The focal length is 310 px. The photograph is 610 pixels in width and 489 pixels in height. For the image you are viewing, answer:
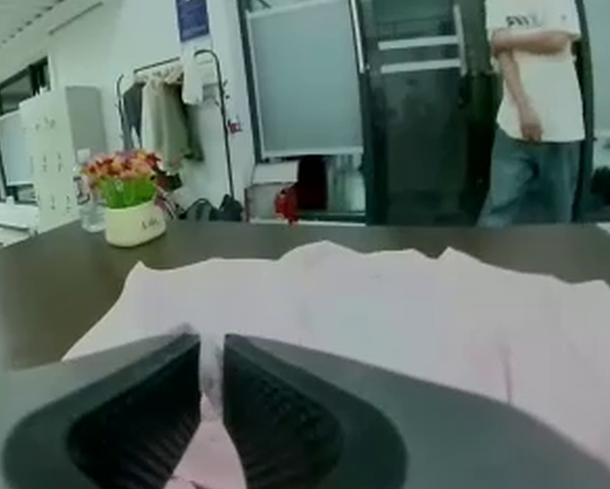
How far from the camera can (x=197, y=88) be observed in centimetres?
199.5

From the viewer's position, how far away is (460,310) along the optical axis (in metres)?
0.34

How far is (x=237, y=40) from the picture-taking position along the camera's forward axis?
2.15 metres

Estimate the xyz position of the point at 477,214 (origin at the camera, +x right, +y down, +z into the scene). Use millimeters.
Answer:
(1337, -194, 2432)

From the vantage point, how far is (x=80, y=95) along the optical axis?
2.23 m

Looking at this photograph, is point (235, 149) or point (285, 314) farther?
point (235, 149)

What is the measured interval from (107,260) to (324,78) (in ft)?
7.61

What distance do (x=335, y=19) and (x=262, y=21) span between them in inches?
24.45

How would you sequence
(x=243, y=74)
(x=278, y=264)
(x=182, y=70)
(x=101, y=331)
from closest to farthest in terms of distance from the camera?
(x=101, y=331), (x=278, y=264), (x=182, y=70), (x=243, y=74)

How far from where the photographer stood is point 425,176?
2.41 metres

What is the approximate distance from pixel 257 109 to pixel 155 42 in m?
1.10

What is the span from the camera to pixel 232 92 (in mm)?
2139

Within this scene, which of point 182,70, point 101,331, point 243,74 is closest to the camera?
point 101,331

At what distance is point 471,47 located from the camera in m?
1.96

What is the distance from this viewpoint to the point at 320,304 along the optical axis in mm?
368

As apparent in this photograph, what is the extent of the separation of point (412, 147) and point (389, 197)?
424mm

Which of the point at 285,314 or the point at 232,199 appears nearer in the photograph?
the point at 285,314

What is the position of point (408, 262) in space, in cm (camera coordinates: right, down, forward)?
(14.1, 2.6, 44.7)

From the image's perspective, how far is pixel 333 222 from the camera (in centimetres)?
273.5

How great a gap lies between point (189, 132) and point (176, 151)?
10.46 inches

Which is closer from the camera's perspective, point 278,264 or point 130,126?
point 278,264

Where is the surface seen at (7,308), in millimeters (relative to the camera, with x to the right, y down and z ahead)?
(-403, 112, 319)

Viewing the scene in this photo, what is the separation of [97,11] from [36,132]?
1439 mm
